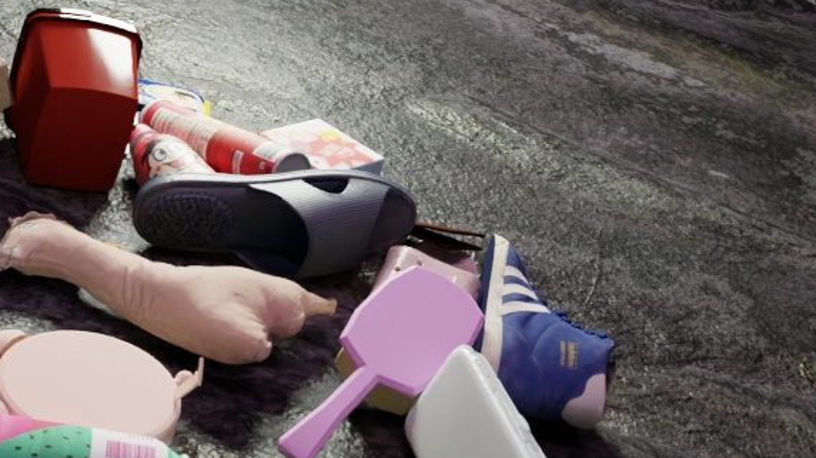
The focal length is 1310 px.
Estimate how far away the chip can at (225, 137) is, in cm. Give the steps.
Opposite edges: (140, 105), (310, 168)
True size parallel to the image plane ~ 17.9 cm
Size in the image = sqrt((310 - 140)**2 + (168 - 105)**2) = 181 px
Depth = focal length * true size / size in the image = 1310 * 17.9 / 181 = 129.6 cm
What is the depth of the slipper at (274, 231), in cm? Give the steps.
Opposite edges: (134, 224), (416, 224)
True size parallel to the image plane ~ 25.5 cm
Size in the image = 416 - 134 = 282 px
Depth = focal length * true size / size in the image = 1310 * 25.5 / 282 = 118.5 cm
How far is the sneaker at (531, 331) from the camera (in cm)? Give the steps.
Opposite edges: (489, 236), (595, 425)
True size parallel to the image plane ~ 19.1 cm
Size in the image = sqrt((595 - 489)**2 + (425 - 236)**2) = 217 px
Depth = focal length * true size / size in the image = 1310 * 19.1 / 217 = 115.3 cm
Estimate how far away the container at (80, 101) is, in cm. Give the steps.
Opposite edges: (72, 9), (72, 190)
True size parallel to the image plane ~ 17.8 cm
Size in the image = 190 - 9 = 181 px
Depth = focal length * true size / size in the image = 1310 * 17.8 / 181 = 128.8 cm
